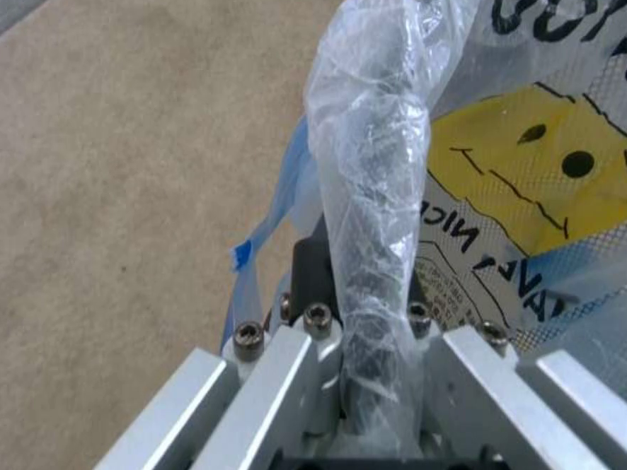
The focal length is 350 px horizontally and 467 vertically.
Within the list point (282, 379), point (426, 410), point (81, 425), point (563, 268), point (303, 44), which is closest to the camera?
point (282, 379)

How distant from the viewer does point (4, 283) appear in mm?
428

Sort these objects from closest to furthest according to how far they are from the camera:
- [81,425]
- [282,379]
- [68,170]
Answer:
[282,379] < [81,425] < [68,170]

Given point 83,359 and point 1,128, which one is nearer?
point 83,359

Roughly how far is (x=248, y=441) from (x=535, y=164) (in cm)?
19.9

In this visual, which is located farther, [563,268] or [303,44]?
[303,44]

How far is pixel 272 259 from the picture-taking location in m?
0.504

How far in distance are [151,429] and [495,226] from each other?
22.6 cm

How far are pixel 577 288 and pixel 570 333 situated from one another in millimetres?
25

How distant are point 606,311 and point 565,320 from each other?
23 mm

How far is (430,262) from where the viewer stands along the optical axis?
0.897 feet

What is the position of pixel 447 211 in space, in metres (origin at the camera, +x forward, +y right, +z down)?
(0.237, 0.093, -0.012)

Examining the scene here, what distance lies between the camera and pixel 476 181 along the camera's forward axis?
213 mm

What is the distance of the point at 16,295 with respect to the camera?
42.5 cm

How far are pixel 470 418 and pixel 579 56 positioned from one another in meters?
0.144

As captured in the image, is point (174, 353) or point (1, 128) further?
point (1, 128)

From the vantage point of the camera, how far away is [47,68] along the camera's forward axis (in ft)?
1.892

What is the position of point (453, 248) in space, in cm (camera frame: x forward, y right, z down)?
(25.5, 10.4, 0.7)

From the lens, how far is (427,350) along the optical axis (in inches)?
3.72

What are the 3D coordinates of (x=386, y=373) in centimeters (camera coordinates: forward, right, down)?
(9.5, 2.0, 2.9)

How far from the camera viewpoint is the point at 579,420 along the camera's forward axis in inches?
2.72

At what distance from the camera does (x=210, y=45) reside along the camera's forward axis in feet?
2.173

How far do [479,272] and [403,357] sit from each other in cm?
18.9
